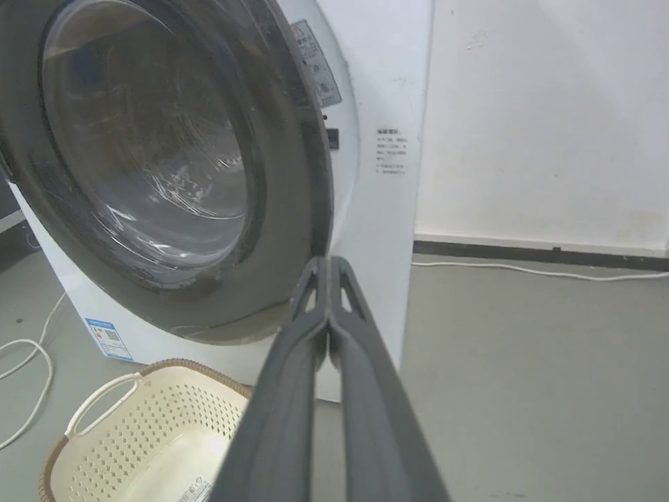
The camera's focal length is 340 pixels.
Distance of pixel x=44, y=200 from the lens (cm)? 45.0
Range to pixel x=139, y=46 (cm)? 36.6
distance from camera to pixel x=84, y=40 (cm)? 36.2
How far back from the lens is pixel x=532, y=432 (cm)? 57.8
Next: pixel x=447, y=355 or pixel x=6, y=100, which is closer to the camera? pixel x=6, y=100
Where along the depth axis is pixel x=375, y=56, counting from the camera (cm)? 30.5
